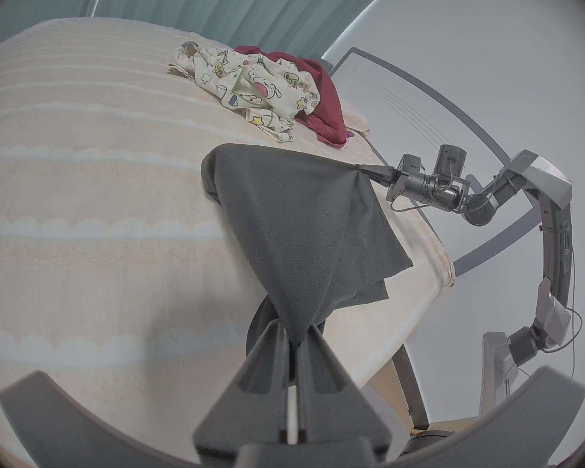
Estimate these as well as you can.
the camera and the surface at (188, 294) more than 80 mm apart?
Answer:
yes
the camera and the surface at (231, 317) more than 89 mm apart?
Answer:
yes
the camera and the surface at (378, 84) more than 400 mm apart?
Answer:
yes
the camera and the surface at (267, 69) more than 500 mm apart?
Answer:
no
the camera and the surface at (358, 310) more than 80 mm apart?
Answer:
yes
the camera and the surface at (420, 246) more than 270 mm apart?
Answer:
yes
